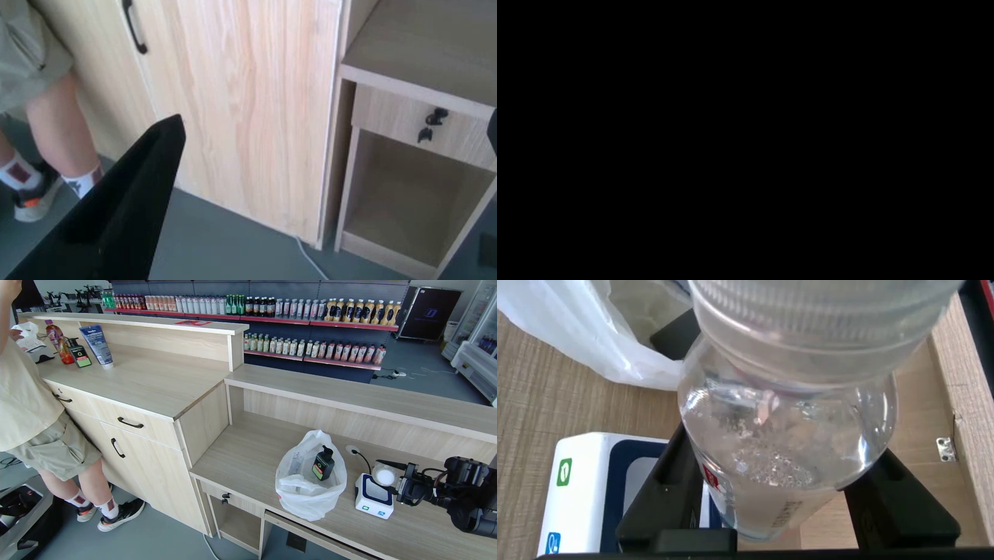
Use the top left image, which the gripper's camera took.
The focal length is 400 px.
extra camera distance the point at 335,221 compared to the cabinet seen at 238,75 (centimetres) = 28
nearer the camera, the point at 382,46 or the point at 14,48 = point at 382,46
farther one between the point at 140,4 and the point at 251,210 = point at 251,210
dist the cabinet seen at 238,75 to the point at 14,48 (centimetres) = 42
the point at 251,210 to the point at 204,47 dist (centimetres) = 47
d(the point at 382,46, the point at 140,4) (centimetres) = 41
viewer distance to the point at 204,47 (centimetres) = 70
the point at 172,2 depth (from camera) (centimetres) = 67
